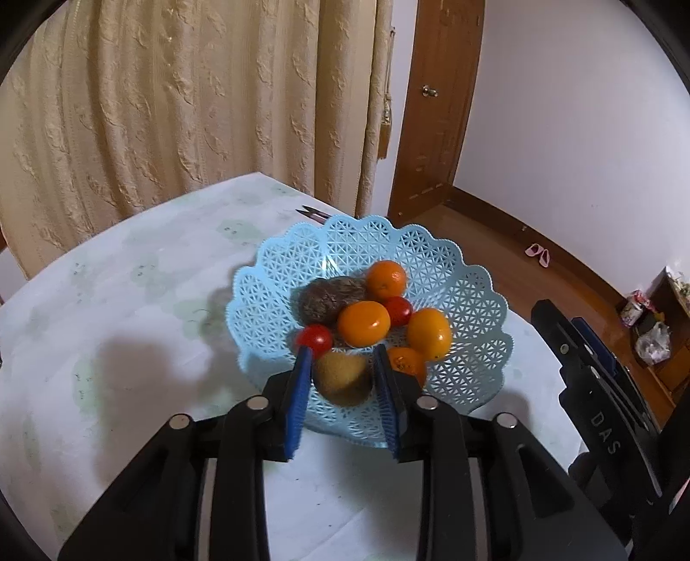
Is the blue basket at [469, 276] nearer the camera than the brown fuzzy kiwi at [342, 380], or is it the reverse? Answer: The brown fuzzy kiwi is closest.
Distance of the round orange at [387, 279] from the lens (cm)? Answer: Depth: 23.2 cm.
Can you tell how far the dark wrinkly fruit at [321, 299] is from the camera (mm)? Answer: 208 mm.
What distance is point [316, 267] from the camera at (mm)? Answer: Maybe 257 mm.
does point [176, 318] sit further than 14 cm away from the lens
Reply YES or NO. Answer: YES
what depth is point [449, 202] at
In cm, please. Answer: Its depth is about 223.3 cm.
